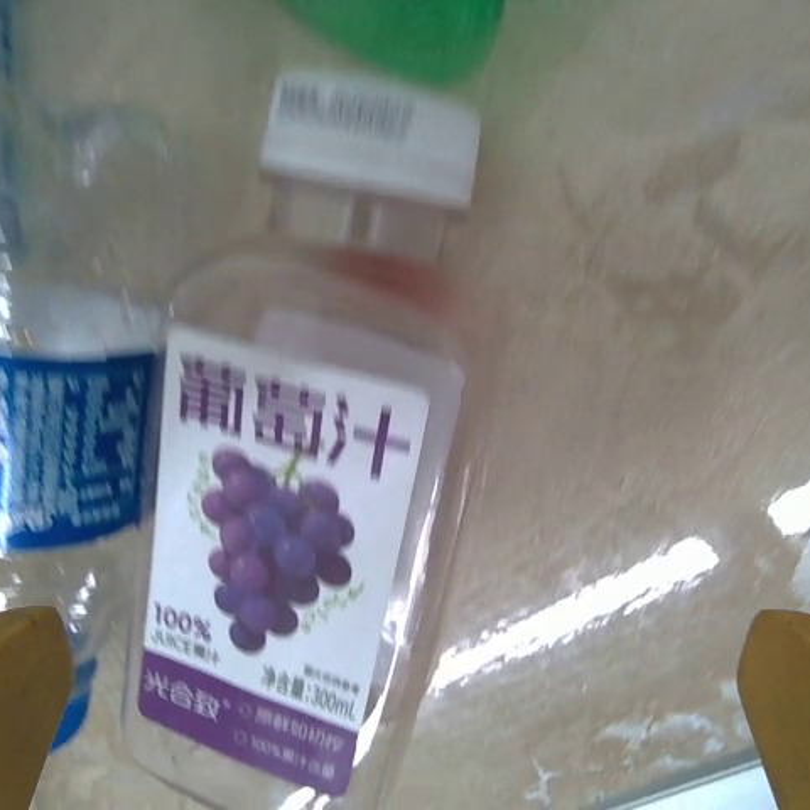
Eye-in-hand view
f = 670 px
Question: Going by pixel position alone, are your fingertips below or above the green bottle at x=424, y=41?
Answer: below

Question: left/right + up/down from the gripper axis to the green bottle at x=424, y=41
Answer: 0.3cm right / 7.6cm up

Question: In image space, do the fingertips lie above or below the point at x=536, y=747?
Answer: above

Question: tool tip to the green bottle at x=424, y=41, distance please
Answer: 8.8cm

